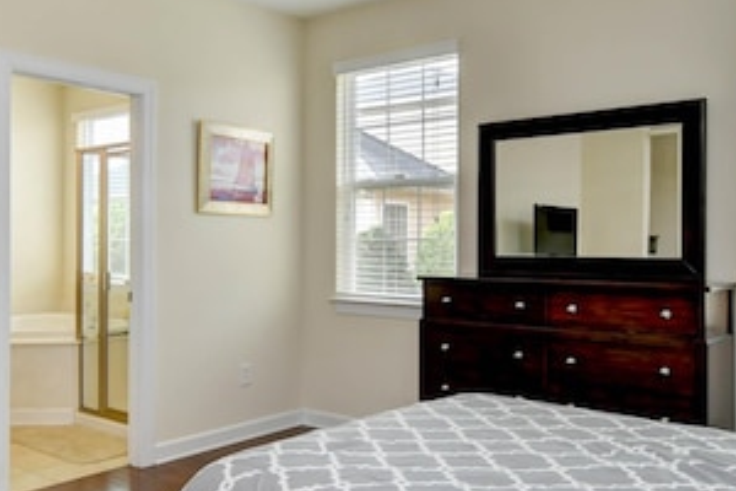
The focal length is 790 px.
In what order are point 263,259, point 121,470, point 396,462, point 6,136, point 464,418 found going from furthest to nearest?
point 263,259 → point 121,470 → point 6,136 → point 464,418 → point 396,462

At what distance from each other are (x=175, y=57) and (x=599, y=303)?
2727mm

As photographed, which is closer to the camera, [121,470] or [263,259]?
[121,470]

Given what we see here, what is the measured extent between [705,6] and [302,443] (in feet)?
9.86

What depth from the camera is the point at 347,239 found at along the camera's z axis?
17.5ft

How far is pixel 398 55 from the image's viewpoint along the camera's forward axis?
197 inches

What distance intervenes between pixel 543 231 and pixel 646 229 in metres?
0.54

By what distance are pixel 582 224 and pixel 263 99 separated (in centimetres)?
221

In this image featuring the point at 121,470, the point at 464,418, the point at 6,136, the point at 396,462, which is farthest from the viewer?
the point at 121,470

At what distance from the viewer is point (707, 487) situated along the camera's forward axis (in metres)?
2.08

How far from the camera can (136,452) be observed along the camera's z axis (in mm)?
4422

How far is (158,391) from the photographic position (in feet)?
14.7

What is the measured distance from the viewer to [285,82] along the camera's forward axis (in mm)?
5337

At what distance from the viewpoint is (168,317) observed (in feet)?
14.9

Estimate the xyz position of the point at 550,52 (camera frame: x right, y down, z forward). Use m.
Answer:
(0.99, -1.06, 4.45)

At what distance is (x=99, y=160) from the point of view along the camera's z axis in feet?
18.2

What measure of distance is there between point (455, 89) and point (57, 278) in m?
3.63

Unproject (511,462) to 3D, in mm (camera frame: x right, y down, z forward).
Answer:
(391, 604, 2235)

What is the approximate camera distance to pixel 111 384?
524cm

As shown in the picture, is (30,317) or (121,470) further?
(30,317)

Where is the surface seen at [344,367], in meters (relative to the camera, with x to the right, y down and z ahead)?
(-0.17, 0.81, 5.28)

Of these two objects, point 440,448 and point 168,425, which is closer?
point 440,448

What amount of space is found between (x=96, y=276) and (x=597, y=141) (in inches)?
134
